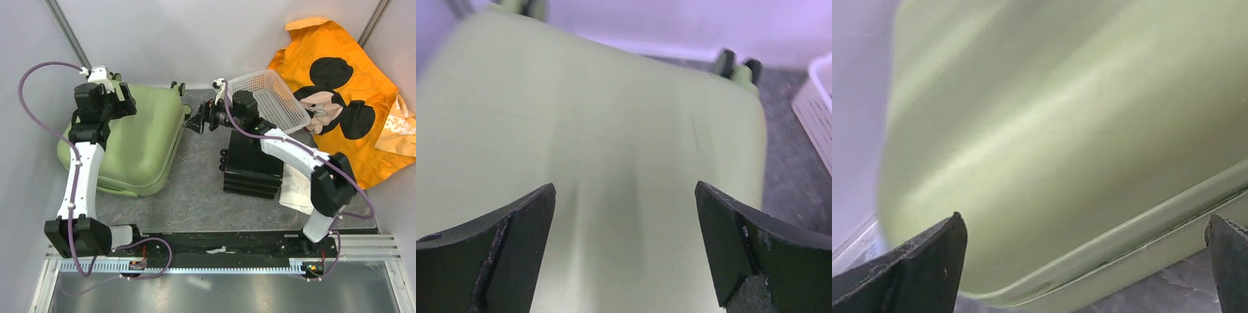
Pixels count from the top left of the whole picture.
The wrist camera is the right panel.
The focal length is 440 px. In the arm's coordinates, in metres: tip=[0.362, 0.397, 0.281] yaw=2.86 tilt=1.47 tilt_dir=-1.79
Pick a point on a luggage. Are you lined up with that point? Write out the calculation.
Luggage: pixel (1162, 64)
Spot straight below the gripper: (1132, 262)
Offset right in the picture ≈ 0.022 m
Offset up in the picture ≈ 0.104 m
Picture right, in the arm's axes = (cos(yaw), sin(yaw)) = (cos(2.86), sin(2.86)) = (-0.961, 0.278)
Picture up, in the arm's axes = (-sin(yaw), cos(yaw)) = (-0.278, -0.961)
Move = offset right × picture right + offset up × picture up = 0.022 × (-0.961, 0.278) + 0.104 × (-0.278, -0.961) = (-0.050, -0.094) m
Target = tip + move = (0.362, 0.397) + (-0.050, -0.094) = (0.312, 0.303) m
Length of the move = √((-0.050)² + (-0.094)²) = 0.106 m
Lined up (within 0.02 m)? 0.106 ≥ 0.02, so no
